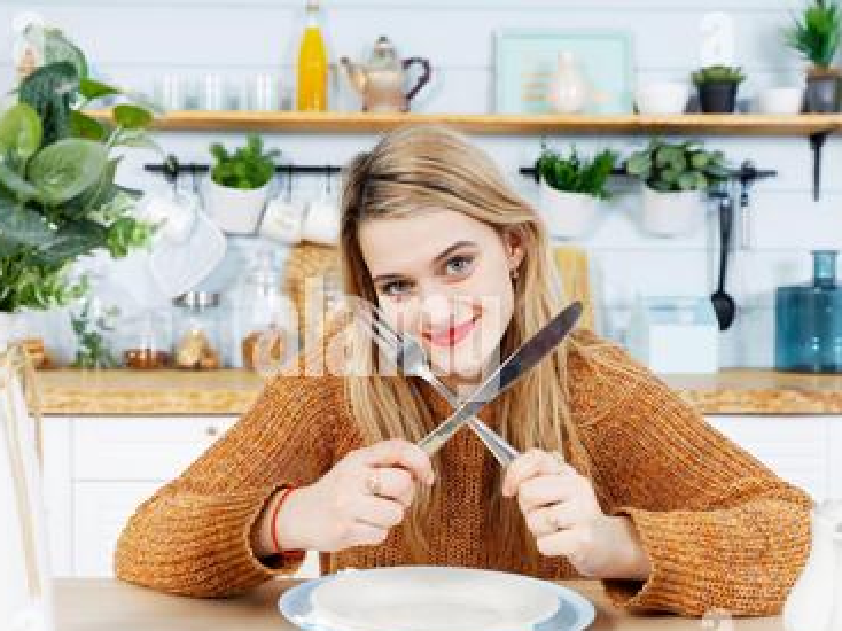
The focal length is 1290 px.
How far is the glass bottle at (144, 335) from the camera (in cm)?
304.9
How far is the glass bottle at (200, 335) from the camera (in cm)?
305.1
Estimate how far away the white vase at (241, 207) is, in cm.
300.6
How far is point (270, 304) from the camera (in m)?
3.043
